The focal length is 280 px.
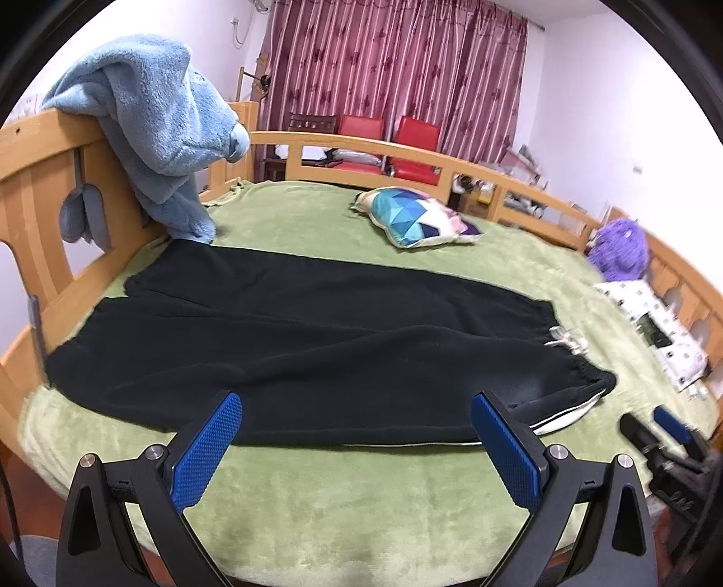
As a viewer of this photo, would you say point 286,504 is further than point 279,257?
No

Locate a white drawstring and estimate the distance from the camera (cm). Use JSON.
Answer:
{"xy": [566, 340], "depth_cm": 46.6}

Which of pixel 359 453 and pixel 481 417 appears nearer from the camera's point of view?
pixel 481 417

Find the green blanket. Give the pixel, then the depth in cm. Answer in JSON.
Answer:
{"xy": [353, 496], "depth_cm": 23.3}

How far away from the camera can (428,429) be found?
291mm

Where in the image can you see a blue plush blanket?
(153,126)

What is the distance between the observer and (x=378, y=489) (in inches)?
9.55

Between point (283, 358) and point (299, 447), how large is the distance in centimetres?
11.2

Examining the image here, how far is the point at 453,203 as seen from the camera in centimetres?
189.7

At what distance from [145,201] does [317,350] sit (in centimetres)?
53.4

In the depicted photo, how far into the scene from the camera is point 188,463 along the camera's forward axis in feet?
0.21

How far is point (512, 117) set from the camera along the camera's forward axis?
1842 mm

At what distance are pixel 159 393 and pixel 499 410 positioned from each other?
13.53 inches

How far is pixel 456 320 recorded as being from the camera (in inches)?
19.63

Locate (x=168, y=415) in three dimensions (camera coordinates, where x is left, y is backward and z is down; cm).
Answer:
(21.4, -24.4, 11.5)

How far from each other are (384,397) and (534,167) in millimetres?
2428

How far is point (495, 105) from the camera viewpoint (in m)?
1.80

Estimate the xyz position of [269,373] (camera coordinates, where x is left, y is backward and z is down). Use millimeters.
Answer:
(107, -318, 72)

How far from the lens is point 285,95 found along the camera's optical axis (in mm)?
1806

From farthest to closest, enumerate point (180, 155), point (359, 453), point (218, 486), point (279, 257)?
point (279, 257) > point (180, 155) > point (359, 453) > point (218, 486)
